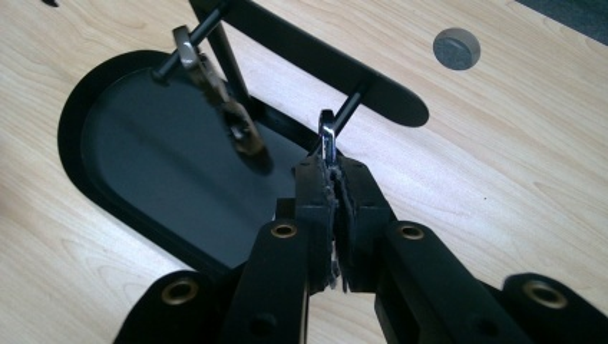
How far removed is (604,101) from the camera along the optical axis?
1.034ft

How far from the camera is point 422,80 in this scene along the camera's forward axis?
319 millimetres

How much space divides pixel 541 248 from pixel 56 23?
1.780 ft

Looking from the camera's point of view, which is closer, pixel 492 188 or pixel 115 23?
pixel 492 188

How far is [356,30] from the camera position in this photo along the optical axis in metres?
0.331

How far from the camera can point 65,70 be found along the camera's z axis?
324mm

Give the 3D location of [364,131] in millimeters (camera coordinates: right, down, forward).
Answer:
(61, -40, 310)

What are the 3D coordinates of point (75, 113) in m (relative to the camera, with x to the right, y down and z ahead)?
(-0.221, -0.056, 0.300)

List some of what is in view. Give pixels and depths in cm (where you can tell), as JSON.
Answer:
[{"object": "peg", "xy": [349, 109], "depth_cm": 10.3}, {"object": "small metal clasp", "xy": [327, 136]}]

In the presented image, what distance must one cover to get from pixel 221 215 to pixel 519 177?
28.9 cm

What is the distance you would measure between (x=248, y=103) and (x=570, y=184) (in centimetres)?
31.5

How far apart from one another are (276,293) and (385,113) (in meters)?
0.083

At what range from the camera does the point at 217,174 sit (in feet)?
0.986

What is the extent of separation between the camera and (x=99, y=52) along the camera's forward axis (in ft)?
1.076

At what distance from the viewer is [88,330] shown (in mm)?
277

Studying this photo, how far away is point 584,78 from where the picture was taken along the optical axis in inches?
12.60

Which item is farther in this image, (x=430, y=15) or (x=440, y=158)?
(x=430, y=15)

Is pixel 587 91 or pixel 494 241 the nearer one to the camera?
pixel 494 241
